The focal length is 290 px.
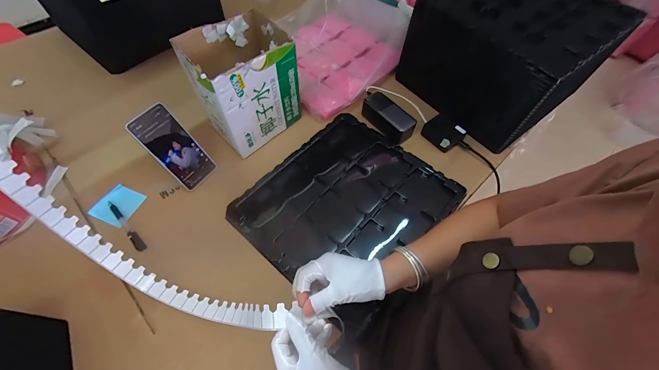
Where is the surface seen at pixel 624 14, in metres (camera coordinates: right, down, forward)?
(0.640, -0.370, 0.624)

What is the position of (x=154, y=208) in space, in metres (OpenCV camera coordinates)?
(-0.350, 0.047, 0.574)

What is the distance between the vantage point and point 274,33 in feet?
1.90

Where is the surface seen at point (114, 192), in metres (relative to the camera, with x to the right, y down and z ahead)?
(-0.437, 0.016, 0.585)

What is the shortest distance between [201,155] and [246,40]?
0.842 ft

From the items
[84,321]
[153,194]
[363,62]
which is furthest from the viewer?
[363,62]

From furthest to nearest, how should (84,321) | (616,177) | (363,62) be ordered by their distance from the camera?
(363,62) > (84,321) > (616,177)

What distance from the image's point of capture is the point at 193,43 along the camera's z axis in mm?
536

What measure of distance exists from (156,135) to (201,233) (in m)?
0.20

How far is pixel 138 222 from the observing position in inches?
21.73

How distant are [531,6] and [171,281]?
918 mm

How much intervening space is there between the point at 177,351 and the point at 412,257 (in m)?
0.40

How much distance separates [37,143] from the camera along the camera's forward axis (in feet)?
2.03

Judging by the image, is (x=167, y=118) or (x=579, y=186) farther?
(x=167, y=118)

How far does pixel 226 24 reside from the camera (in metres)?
0.56

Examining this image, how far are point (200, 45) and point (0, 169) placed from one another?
35.3 cm

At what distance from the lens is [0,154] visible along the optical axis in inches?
13.34

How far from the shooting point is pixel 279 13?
106.7 cm

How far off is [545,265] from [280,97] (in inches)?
20.79

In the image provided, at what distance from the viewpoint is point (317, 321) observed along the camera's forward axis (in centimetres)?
36.9

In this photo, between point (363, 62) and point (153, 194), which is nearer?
point (153, 194)

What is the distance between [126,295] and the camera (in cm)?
50.8

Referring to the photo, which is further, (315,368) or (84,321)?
(84,321)
